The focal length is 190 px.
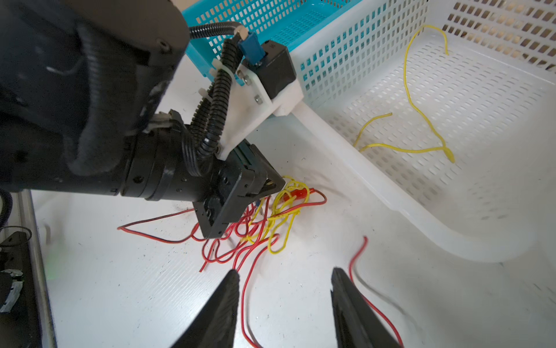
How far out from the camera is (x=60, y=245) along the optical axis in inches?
12.50

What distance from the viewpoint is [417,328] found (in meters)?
0.189

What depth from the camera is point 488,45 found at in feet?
0.970

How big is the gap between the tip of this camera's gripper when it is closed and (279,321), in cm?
16.0

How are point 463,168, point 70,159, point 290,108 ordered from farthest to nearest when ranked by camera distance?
point 463,168 → point 290,108 → point 70,159

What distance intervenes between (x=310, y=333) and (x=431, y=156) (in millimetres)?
245

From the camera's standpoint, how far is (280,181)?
0.762 ft

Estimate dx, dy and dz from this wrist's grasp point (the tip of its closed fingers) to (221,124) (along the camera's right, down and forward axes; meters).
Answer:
(-0.038, -0.076, 0.026)

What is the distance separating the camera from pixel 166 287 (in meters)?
0.254

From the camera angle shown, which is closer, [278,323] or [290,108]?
[290,108]

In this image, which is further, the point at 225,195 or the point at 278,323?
the point at 278,323

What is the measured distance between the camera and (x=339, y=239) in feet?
0.778

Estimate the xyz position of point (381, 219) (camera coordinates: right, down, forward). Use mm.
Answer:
(117, 58, 237)

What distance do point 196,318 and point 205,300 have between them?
21.4cm

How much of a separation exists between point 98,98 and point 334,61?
0.270m

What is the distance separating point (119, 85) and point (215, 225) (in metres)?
0.105

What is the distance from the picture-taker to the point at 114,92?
77 mm

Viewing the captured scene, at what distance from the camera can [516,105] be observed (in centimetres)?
25.7

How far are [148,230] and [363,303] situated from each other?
1.078 ft

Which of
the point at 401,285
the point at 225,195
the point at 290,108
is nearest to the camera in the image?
the point at 225,195

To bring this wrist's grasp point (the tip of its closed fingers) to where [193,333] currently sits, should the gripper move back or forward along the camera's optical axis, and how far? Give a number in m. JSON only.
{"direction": "back", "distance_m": 0.035}

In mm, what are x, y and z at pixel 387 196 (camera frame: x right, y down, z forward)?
(77, 20, 148)

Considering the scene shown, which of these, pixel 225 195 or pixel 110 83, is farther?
pixel 225 195

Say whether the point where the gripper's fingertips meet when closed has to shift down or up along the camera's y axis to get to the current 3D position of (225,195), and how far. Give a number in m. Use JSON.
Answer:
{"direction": "up", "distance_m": 0.032}

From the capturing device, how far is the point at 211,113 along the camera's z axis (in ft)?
0.385

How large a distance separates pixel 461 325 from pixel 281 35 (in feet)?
1.715

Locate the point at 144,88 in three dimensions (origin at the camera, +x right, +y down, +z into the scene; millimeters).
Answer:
(-61, -32, 84)
